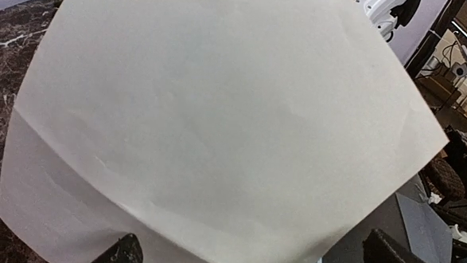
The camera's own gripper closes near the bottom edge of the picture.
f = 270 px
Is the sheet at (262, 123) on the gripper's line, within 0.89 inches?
Nope.
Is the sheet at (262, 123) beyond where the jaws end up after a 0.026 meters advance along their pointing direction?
Nope.
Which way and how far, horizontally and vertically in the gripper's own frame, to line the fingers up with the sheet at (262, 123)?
Right: 0.1 inches; up: 1.9 inches.
